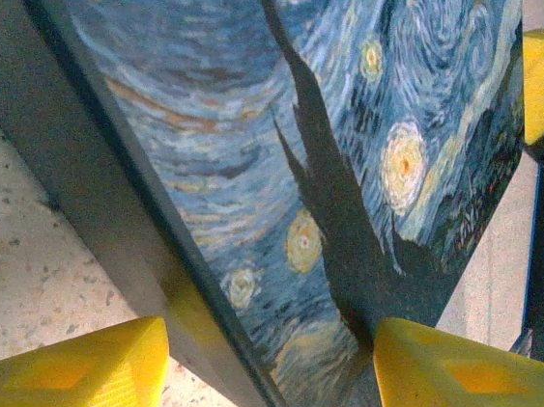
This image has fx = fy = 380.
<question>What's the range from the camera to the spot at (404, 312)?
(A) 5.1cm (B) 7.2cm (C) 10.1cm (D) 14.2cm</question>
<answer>(C)</answer>
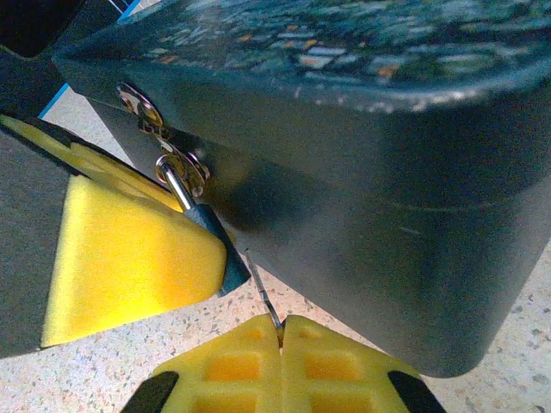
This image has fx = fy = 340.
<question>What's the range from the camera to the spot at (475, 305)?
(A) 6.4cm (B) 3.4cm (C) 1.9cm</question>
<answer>(A)</answer>
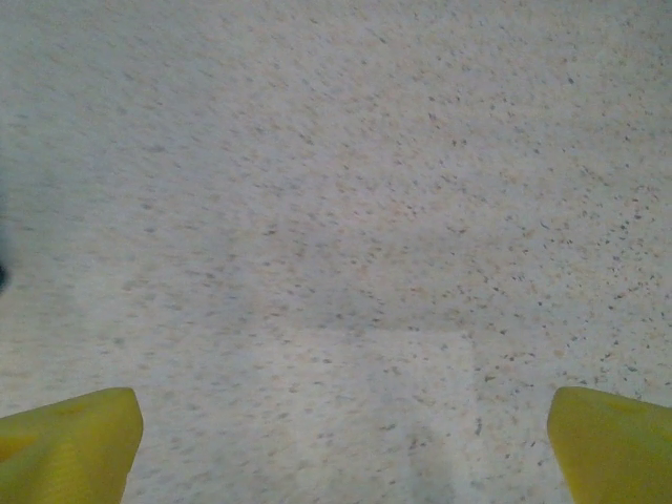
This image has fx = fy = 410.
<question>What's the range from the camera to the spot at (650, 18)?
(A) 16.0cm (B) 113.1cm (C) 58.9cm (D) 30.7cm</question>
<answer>(D)</answer>
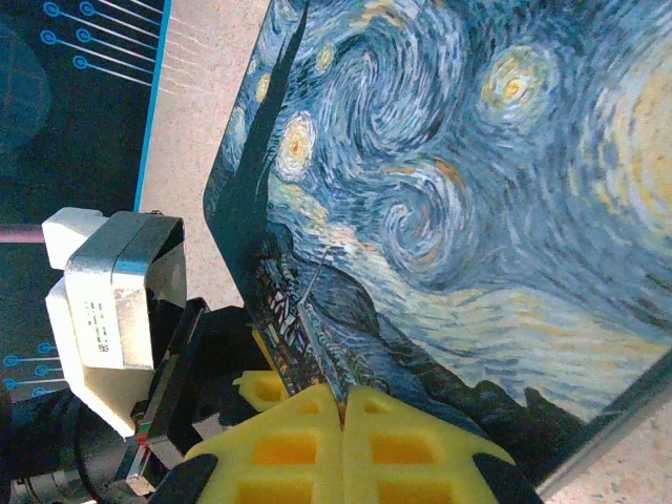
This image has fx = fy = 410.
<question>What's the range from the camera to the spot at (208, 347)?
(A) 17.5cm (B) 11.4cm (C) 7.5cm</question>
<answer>(A)</answer>
